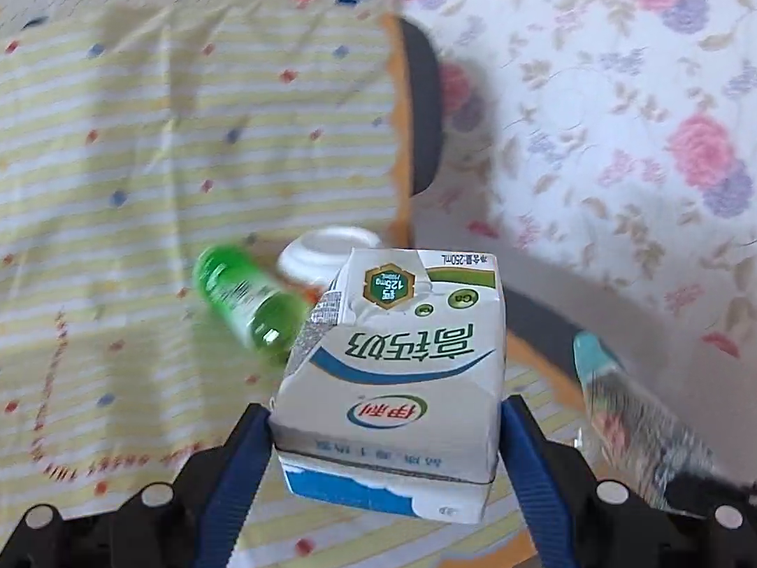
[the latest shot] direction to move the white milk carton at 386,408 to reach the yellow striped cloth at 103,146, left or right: left
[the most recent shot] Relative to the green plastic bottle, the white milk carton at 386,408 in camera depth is closer.
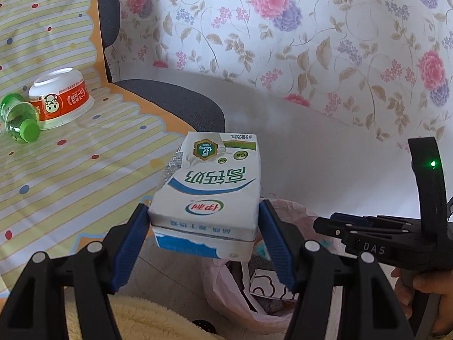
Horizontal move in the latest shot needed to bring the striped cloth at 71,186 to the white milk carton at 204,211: right.
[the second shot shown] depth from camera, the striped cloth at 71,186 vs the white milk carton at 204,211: farther
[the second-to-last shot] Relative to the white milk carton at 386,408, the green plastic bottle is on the left in the image.
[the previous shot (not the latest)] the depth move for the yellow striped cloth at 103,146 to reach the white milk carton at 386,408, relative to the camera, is closer
